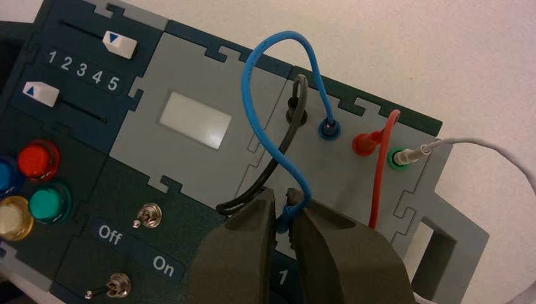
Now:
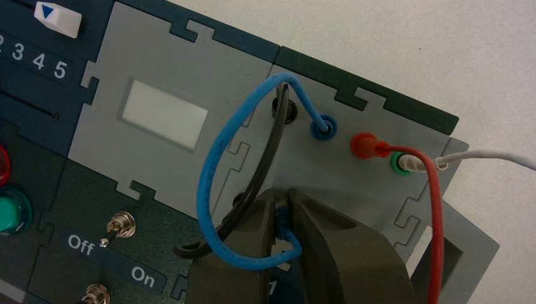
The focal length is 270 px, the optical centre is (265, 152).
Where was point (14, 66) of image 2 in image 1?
[76, 80]
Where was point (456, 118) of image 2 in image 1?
[440, 122]
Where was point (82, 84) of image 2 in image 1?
[129, 95]
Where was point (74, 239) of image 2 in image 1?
[105, 229]
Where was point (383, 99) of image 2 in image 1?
[379, 107]
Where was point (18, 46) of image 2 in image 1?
[82, 65]
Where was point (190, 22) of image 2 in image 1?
[222, 47]
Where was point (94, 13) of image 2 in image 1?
[147, 40]
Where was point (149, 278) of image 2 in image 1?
[169, 268]
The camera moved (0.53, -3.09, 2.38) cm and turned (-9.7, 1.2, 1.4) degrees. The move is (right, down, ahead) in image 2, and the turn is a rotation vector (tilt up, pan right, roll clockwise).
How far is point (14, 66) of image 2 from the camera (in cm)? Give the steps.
Same point in image 1: (76, 80)
Lens distortion: small
Corrected for the turn = (76, 80) rotated by (9.7, -1.2, -1.4) degrees = (53, 32)
Shift in x = 53 - 14 = 39 px
Pixels from centre = 53 - 265 = -212 px
Depth = (focal length * move right - pixels from centre * move ahead) / shift = (270 * 0.53 - (-212) * 2.38) / 39 = (143.1 - (-504.56)) / 39 = 647.66 / 39 = 16.6 cm
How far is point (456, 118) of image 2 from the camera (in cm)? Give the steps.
Same point in image 1: (440, 122)
Lens distortion: small
Corrected for the turn = (440, 122) rotated by (9.7, -1.2, -1.4) degrees = (437, 71)
Shift in y = 71 - 118 = -47 px
Pixels from centre = 71 - 152 = -81 px
Depth = (focal length * move down - pixels from centre * move ahead) / shift = (270 * (-3.09) - (-81) * 2.38) / (-47) = (-834.3 - (-192.78)) / (-47) = -641.52 / (-47) = 13.6 cm
